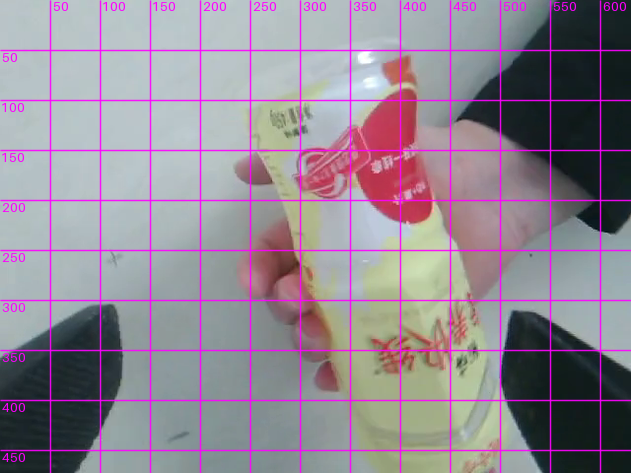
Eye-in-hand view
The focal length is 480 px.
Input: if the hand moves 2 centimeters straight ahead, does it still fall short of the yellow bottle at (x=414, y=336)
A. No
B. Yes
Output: A.
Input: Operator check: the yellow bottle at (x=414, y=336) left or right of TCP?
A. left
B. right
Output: B.
